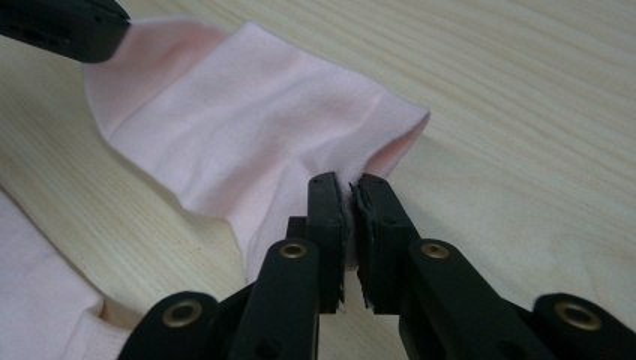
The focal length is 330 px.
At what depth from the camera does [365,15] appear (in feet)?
0.603

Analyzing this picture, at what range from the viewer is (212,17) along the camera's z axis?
0.629ft

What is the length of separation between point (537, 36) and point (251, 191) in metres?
0.168

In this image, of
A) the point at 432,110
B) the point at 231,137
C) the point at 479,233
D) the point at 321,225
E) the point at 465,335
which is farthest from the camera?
the point at 432,110

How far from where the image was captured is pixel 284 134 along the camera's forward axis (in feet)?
0.355

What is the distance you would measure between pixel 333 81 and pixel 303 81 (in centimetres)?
1.2

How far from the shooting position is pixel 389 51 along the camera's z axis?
6.82 inches

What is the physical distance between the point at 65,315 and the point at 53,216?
4.8 centimetres

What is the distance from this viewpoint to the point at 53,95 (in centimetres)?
18.0

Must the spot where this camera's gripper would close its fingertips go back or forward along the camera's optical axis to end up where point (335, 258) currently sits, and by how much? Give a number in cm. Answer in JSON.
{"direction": "back", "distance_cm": 3.7}

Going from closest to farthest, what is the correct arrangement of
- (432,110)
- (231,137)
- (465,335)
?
1. (465,335)
2. (231,137)
3. (432,110)

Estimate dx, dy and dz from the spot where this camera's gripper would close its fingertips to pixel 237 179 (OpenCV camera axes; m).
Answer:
(-0.036, -0.007, 0.001)

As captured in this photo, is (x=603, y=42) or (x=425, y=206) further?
(x=603, y=42)

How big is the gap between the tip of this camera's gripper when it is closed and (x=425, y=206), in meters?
0.048

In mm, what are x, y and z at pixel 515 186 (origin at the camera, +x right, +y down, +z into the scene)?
(86, 3, 142)

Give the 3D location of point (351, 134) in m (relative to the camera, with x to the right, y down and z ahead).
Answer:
(0.011, -0.014, 0.101)

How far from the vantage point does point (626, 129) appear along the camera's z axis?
14.7 cm

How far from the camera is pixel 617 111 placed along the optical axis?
15.1cm

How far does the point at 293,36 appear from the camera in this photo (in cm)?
18.2

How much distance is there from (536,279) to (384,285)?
0.089 meters

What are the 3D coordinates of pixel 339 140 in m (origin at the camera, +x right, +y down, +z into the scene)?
(0.007, -0.012, 0.101)

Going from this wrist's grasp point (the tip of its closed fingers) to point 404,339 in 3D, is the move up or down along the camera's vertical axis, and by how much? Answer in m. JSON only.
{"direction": "down", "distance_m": 0.030}

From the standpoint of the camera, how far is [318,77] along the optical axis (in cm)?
10.7

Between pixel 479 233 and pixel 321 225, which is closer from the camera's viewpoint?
pixel 321 225

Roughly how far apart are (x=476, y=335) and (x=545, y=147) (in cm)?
13.3

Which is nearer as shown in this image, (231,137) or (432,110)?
(231,137)

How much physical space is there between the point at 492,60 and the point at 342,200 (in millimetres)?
129
